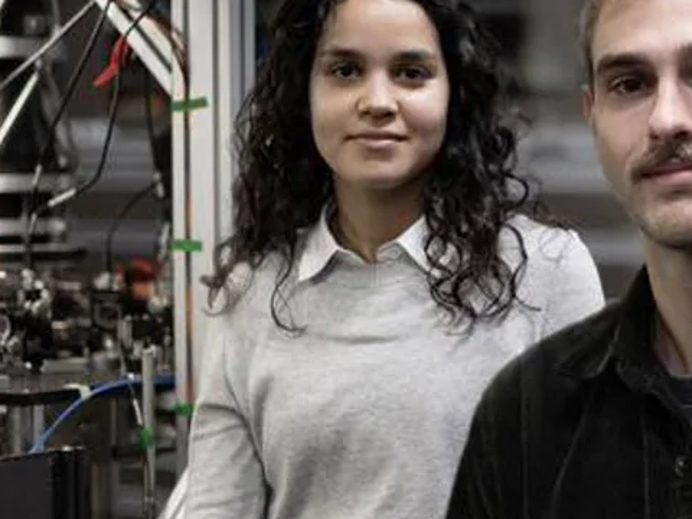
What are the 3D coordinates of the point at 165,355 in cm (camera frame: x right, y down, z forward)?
(-36, 19, 351)

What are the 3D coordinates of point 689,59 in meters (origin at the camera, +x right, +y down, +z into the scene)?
(0.26, -0.15, 1.33)

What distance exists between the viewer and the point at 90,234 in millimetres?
6002

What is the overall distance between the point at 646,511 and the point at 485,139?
2.71 ft

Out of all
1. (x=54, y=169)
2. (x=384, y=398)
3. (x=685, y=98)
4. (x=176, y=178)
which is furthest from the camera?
(x=54, y=169)

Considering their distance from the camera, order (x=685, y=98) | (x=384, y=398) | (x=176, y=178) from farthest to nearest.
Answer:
(x=176, y=178)
(x=384, y=398)
(x=685, y=98)

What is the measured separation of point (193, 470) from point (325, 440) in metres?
0.22

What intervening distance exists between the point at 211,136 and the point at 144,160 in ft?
9.66

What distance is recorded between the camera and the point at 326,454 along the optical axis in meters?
1.98

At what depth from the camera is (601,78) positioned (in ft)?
4.52

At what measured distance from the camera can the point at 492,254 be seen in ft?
6.70

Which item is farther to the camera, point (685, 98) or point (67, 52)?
point (67, 52)

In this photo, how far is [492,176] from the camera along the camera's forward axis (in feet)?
6.94

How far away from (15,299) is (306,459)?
1.72 meters

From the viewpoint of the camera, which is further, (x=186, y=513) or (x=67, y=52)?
(x=67, y=52)

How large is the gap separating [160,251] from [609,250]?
1.10 meters

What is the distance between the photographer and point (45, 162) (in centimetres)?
386

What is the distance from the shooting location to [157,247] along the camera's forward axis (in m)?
4.34

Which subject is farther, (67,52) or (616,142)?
(67,52)

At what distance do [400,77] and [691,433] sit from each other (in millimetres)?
796

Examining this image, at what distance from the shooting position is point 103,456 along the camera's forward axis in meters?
3.60

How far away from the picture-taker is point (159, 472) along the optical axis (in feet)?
11.2

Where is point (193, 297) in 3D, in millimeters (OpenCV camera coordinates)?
(-274, 69, 3198)
